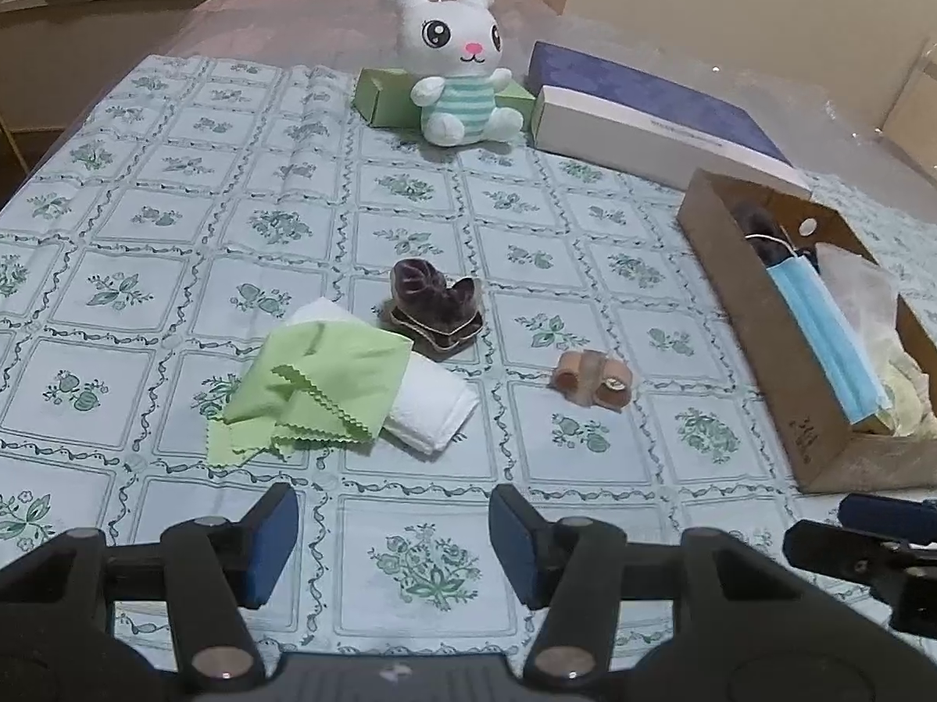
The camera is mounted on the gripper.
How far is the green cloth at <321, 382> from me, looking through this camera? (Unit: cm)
I'd estimate 29.0 centimetres.
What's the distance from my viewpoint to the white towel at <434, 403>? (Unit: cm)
It's about 30.7 centimetres away.
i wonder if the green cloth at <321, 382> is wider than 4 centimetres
yes
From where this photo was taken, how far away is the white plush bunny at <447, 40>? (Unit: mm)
499 millimetres, roughly.
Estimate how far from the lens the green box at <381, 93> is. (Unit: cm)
Maybe 56.1 centimetres.
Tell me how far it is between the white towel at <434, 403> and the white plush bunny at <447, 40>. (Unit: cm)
approx 38.0 centimetres
